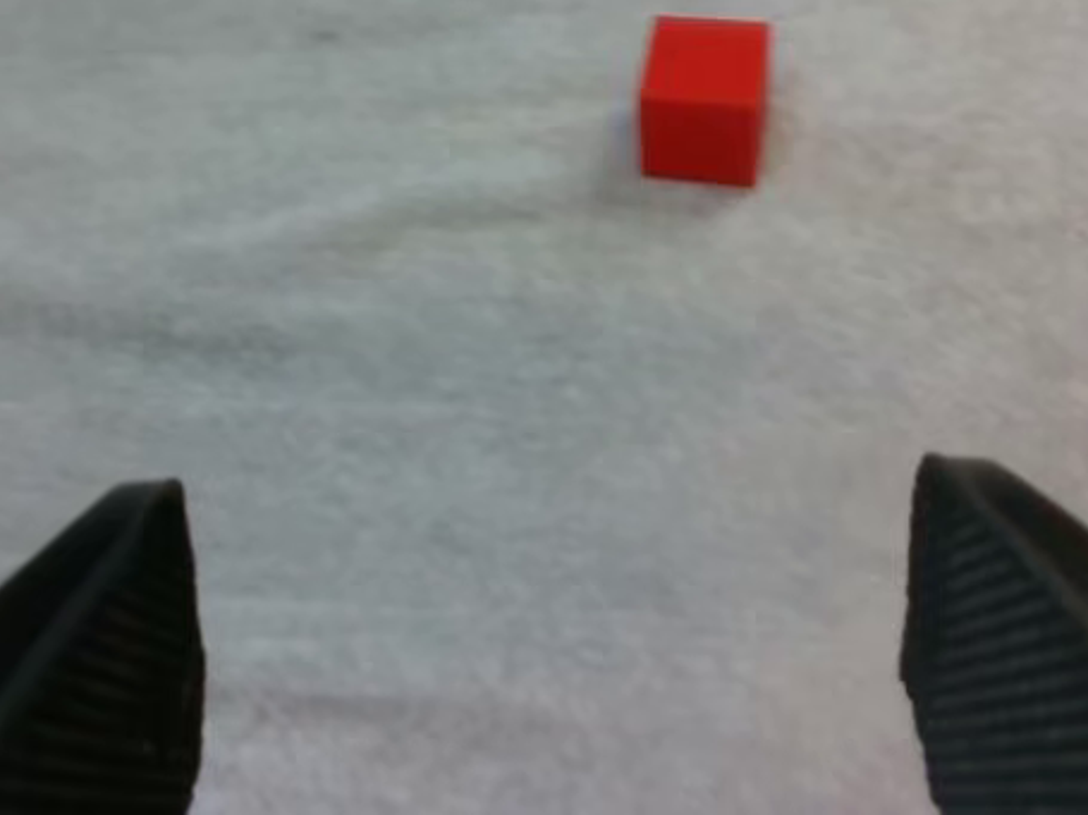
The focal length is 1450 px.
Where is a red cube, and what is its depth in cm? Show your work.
Pixel: (701, 103)
Edge pixels: (695, 179), (710, 19)
Apparent size = sqrt((710 - 695)**2 + (179 - 19)**2) = 161 px
Physical size ~ 5.4 cm
Distance from the camera = focal length * physical size / apparent size = 1450 * 5.4 / 161 = 48.6 cm
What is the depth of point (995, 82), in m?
0.516
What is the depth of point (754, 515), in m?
0.427
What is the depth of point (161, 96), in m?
0.557
